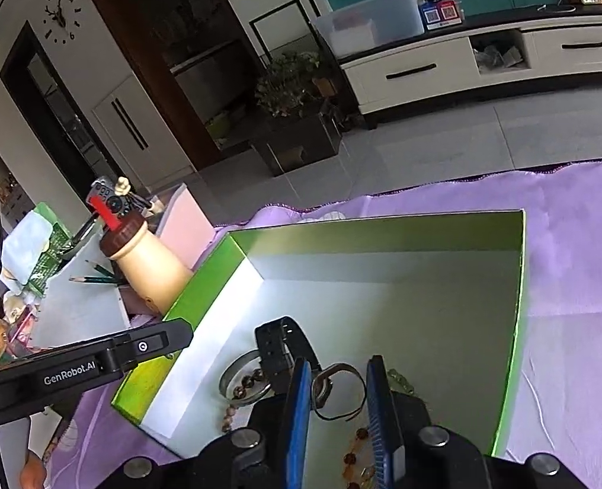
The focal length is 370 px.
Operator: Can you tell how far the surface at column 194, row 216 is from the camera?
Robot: Maybe 527 mm.
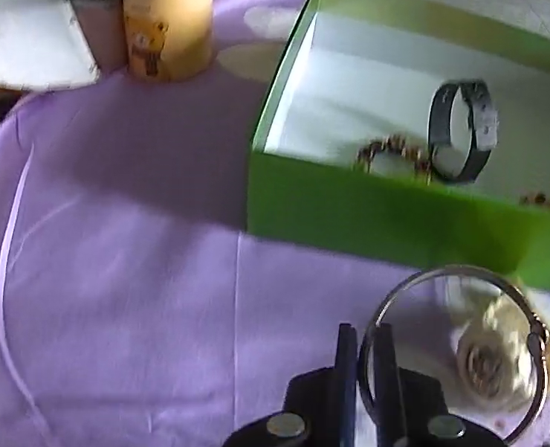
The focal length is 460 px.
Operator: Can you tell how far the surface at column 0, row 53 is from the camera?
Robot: Maybe 260 mm.
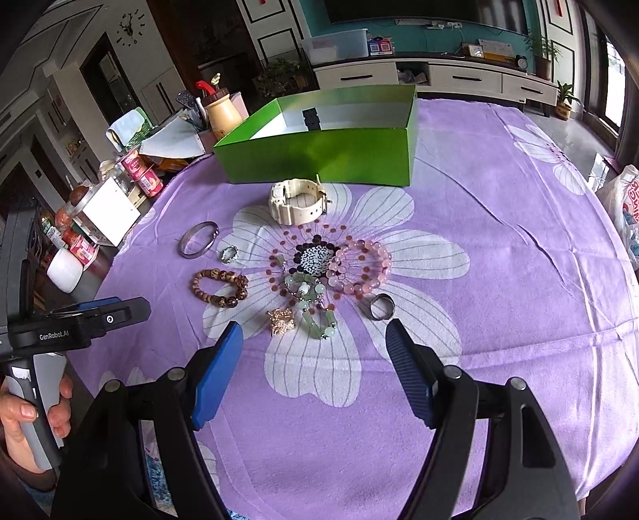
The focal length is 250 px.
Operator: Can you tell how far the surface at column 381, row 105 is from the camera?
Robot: Maybe 358 mm.
